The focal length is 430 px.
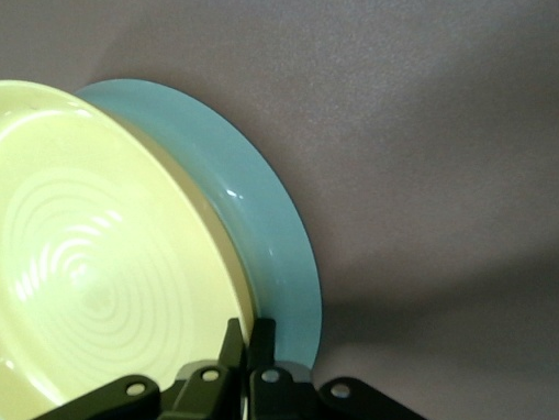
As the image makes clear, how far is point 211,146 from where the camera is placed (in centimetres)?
15.6

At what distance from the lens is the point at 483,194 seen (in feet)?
0.432

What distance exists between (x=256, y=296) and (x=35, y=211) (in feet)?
0.363

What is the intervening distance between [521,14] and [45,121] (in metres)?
0.170

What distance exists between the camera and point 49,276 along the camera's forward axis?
199mm

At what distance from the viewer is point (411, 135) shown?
136 mm

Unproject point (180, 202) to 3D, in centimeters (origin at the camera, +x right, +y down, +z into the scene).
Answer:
(-3.5, -0.3, 15.3)

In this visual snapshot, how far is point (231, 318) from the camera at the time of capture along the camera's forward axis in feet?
0.526

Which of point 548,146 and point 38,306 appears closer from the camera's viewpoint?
point 548,146

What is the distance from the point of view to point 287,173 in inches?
6.35

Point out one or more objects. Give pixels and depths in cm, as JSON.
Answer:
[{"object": "green plate", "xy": [275, 221], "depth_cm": 15.6}]

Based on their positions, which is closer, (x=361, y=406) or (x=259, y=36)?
(x=361, y=406)

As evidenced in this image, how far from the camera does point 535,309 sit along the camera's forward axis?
13.6 centimetres

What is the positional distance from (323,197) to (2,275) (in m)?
0.168

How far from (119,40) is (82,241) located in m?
0.087

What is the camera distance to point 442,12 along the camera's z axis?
122 millimetres

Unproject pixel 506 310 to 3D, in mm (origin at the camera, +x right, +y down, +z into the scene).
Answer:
(75, 33, 140)

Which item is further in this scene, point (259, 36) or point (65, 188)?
point (65, 188)
